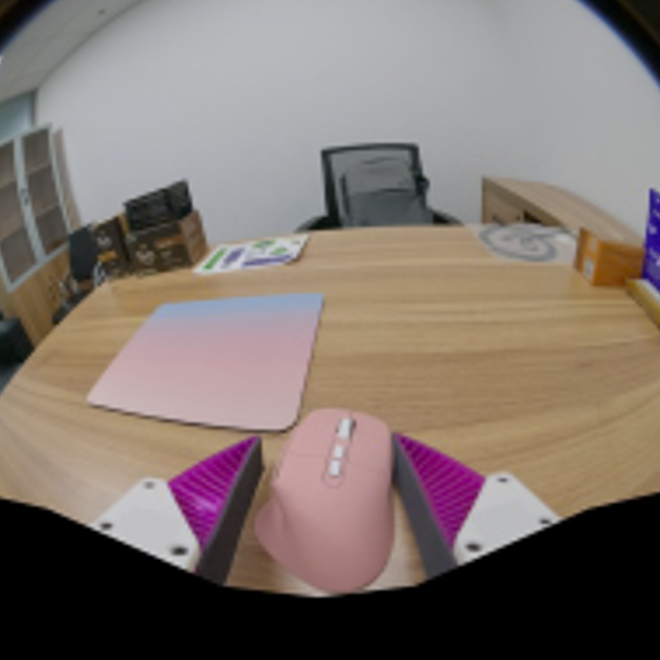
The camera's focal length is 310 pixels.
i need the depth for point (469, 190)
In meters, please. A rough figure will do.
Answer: 1.48 m
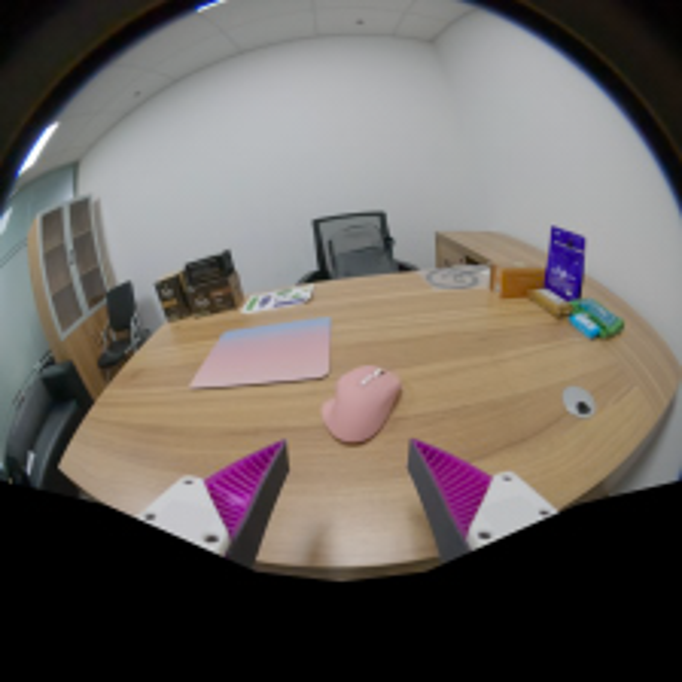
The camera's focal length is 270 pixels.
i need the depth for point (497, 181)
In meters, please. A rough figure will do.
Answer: 1.23 m
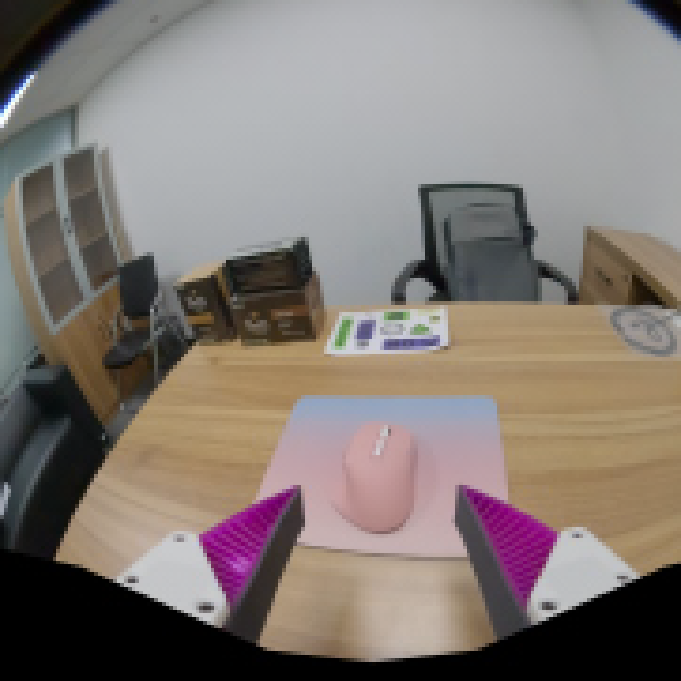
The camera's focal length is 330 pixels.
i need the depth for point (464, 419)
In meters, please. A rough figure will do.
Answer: 0.36 m
